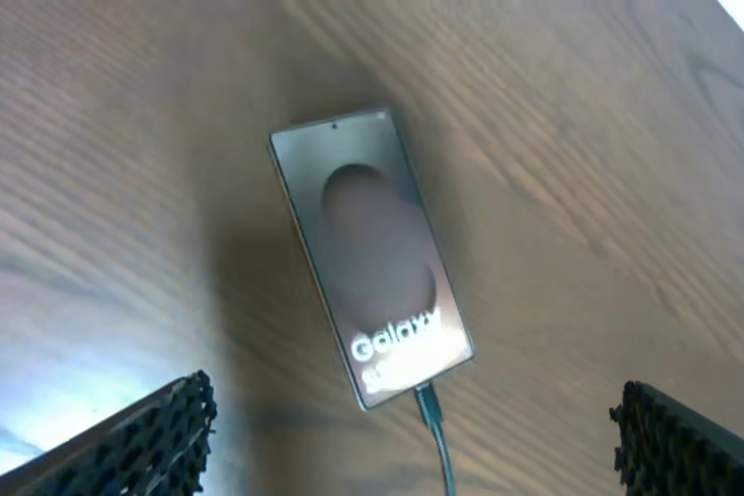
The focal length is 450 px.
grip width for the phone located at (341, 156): 7.5 cm.
